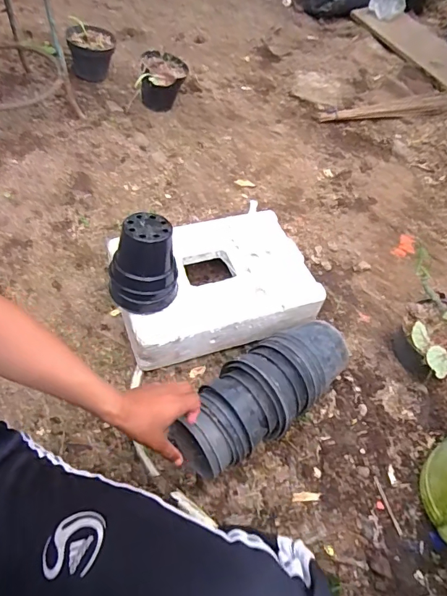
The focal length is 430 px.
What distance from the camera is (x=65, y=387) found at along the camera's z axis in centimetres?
48.7

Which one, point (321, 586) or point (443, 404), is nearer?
point (321, 586)

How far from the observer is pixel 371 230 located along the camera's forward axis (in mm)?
1175

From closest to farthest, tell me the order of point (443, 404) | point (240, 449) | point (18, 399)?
point (240, 449), point (18, 399), point (443, 404)

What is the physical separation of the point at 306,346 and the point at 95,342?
0.422m

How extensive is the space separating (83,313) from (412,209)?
973 mm

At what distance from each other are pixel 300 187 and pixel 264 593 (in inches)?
44.02

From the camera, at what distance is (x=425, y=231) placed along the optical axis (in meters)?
1.228

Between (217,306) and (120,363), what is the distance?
231mm

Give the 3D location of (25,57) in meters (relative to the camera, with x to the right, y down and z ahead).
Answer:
(-0.613, -0.738, 1.254)

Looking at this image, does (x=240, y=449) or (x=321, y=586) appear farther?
(x=240, y=449)

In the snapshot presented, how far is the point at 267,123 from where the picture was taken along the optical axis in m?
1.423

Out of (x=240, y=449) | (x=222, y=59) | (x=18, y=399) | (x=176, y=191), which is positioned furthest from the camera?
(x=222, y=59)

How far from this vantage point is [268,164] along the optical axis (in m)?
1.292

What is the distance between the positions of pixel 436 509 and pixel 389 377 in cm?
26.2

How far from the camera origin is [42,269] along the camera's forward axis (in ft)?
3.034

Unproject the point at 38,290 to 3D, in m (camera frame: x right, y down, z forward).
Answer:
(-0.405, -0.016, 0.900)

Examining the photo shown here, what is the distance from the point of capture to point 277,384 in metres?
0.720

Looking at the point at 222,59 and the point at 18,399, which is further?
the point at 222,59

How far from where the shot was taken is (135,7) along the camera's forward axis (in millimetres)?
1693

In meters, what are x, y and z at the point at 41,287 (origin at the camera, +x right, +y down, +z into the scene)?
(-0.399, -0.024, 0.904)

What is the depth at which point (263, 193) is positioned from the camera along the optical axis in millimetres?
1205

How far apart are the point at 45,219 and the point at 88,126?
0.353 metres
